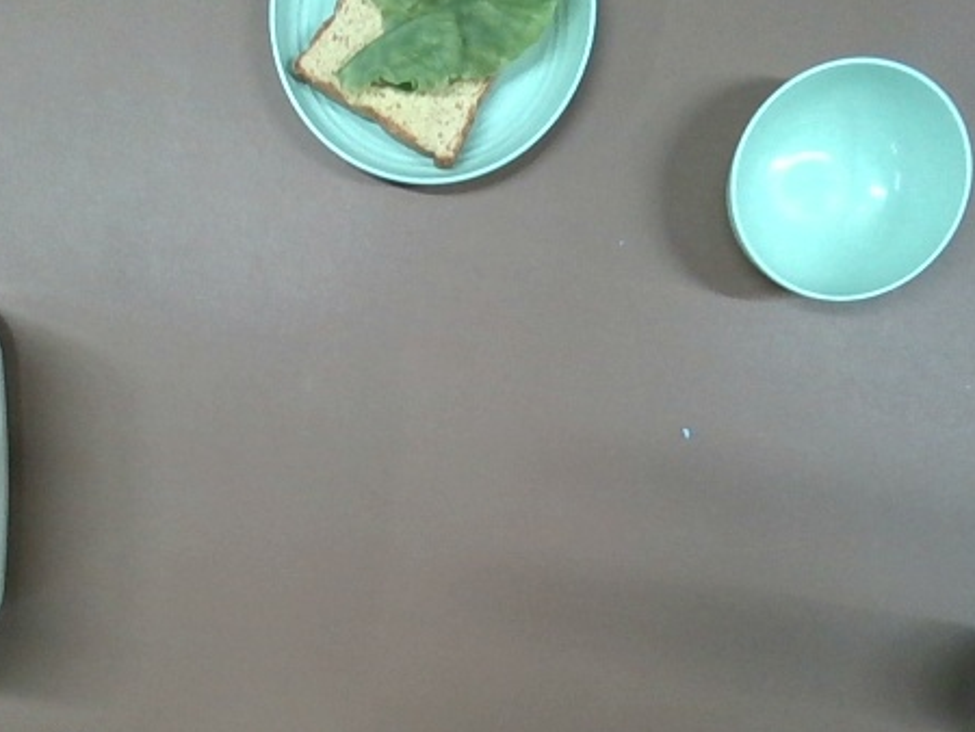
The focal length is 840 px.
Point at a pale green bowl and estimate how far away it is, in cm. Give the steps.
Position in the image: (850, 180)
Edge pixels: (850, 59), (850, 299)
Size in the image = 299 - 59 = 240 px
Physical size ≈ 13.7 cm
Depth = focal length × physical size / size in the image = 840 × 13.7 / 240 = 48.0 cm
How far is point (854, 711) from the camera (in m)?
0.589
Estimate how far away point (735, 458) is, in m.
0.564
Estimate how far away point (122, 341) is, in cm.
58.0
